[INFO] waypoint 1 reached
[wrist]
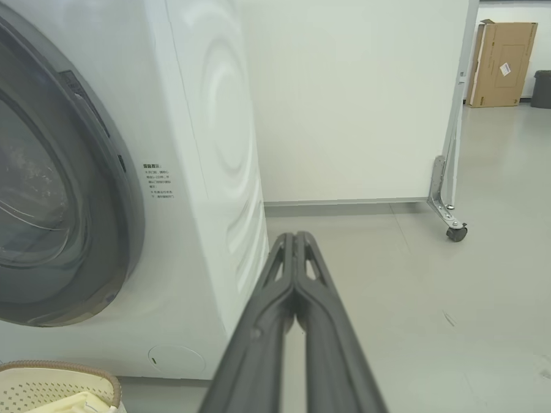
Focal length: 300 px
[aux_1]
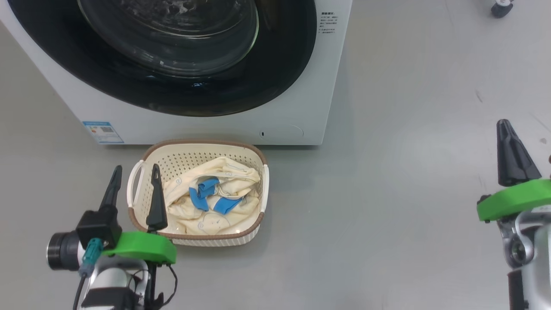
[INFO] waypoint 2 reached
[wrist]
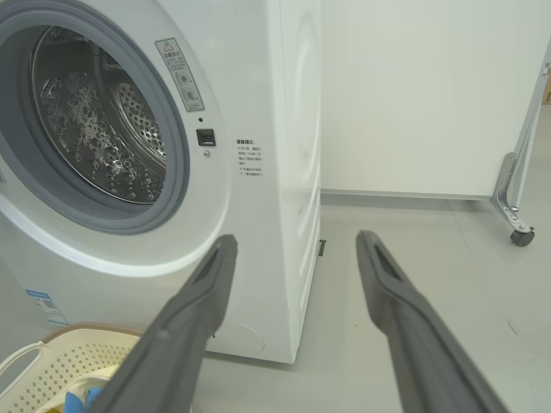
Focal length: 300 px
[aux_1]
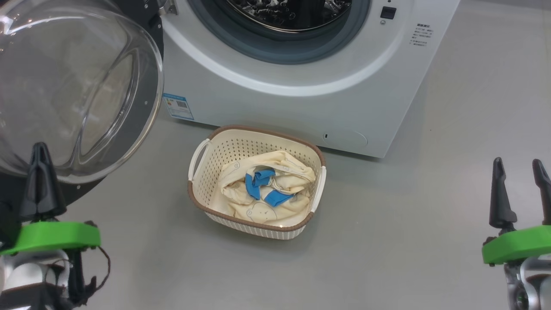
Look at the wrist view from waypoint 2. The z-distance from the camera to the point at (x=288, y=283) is 457 millimetres.
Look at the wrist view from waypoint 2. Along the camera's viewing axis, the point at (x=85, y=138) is 529 millimetres out.
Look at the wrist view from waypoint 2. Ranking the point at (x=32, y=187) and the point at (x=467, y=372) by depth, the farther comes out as the point at (x=32, y=187).
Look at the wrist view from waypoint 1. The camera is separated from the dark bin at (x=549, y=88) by 2510 millimetres.
